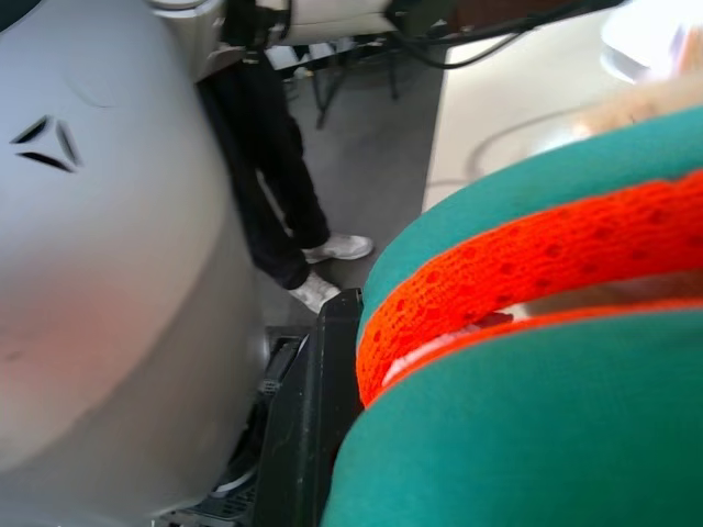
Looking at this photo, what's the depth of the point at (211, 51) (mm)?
272 millimeters
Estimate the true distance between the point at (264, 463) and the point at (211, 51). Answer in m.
0.272 meters
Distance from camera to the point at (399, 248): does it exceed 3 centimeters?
yep
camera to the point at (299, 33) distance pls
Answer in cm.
30.6 centimeters
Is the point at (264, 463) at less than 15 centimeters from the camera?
yep
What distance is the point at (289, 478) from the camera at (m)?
0.065 meters
